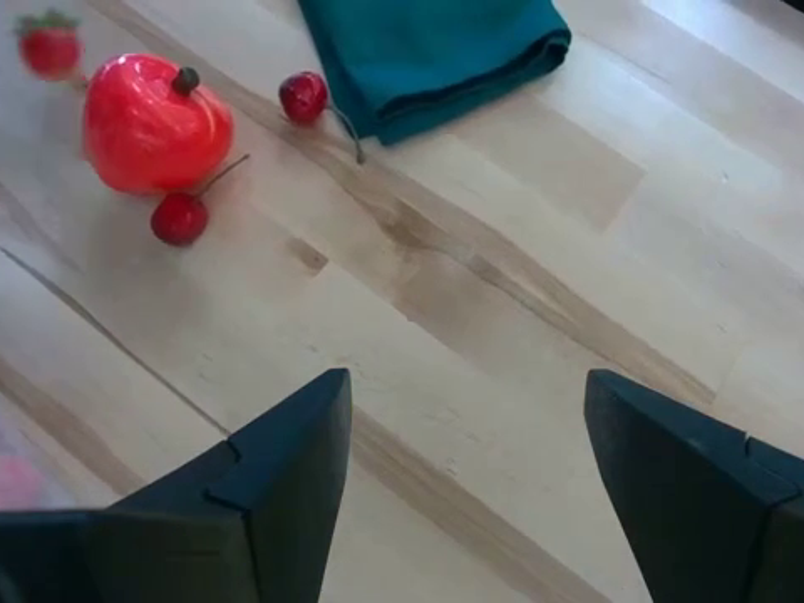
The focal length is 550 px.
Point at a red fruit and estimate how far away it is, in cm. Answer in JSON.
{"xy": [156, 118], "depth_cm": 21.4}
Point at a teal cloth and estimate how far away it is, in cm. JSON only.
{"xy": [424, 57], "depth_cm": 26.8}
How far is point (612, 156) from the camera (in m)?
0.272
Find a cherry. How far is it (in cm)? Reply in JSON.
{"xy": [302, 91], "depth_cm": 25.3}
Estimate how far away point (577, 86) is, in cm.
28.2
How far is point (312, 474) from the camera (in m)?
0.078
